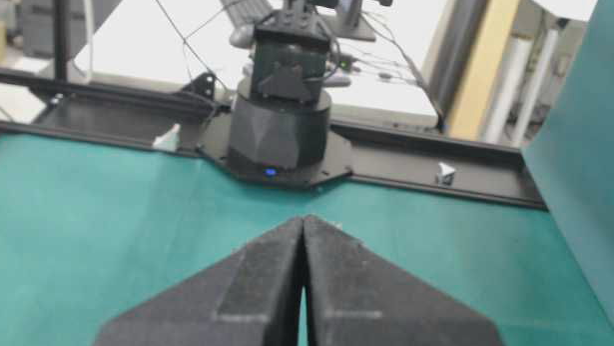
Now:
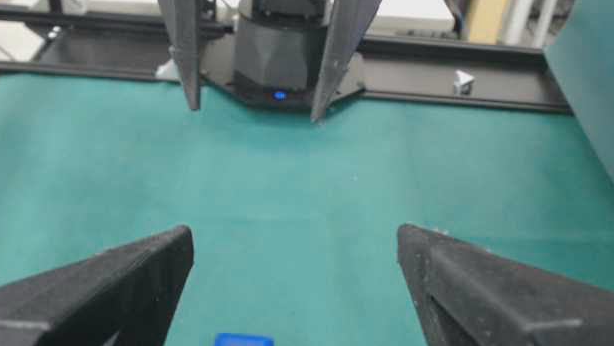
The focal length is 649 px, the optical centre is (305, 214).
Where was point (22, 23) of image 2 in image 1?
[26, 88]
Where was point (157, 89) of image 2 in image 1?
[153, 158]
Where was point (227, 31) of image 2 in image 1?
[223, 110]
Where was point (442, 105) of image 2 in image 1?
[425, 193]
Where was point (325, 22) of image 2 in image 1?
[319, 108]
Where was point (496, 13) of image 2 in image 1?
[476, 115]
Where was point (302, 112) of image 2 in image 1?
[290, 189]
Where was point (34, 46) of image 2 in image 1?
[36, 110]
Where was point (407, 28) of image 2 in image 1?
[394, 121]
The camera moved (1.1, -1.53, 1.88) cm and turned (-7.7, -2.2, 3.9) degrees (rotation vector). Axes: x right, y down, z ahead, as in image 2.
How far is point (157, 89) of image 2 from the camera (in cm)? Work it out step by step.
Match in image 1: (153, 158)
Lens distortion: small
Without the rotation = (153, 158) rotated by (7.7, 2.2, -3.9) degrees = (170, 79)
Disparity in x = 170 - 157 = 13 px
Pixels from centre = 170 - 305 = -135 px
Depth = (focal length * move right - pixels from centre * move ahead) / disparity = (649 * 1.1 - (-135) * 1.88) / 13 = (713.9 - (-253.8)) / 13 = 967.7 / 13 = 74.4 cm
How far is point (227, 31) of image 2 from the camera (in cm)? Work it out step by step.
Match in image 1: (223, 110)
Lens distortion: small
Without the rotation = (223, 110) rotated by (7.7, 2.2, -3.9) degrees = (236, 24)
Disparity in x = 236 - 227 = 9 px, too small to triangulate
Depth: about 84.1 cm
